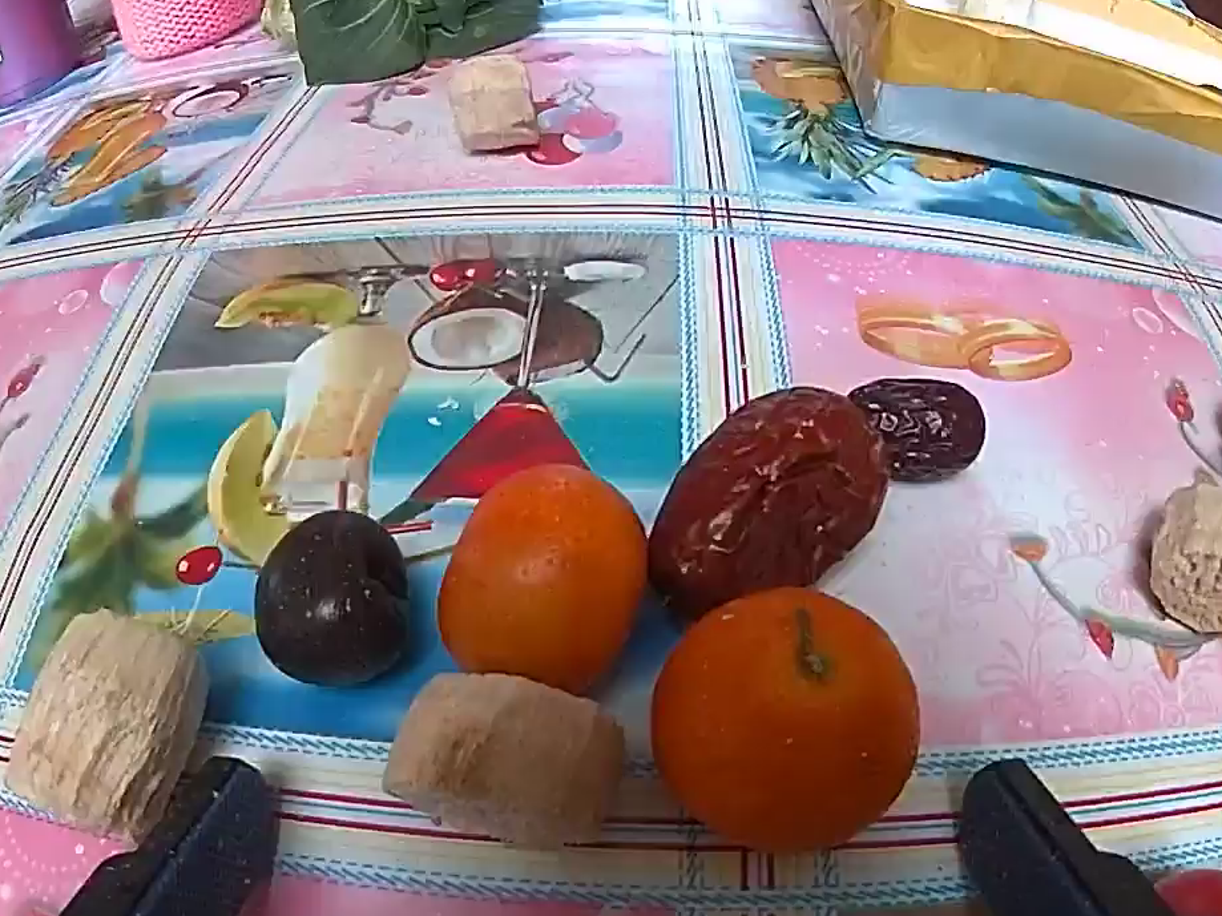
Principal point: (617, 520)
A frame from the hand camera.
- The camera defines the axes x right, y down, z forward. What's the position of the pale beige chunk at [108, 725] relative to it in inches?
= (-2.7, 1.1, 3.7)
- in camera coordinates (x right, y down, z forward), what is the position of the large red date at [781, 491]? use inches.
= (0.9, -0.2, 4.7)
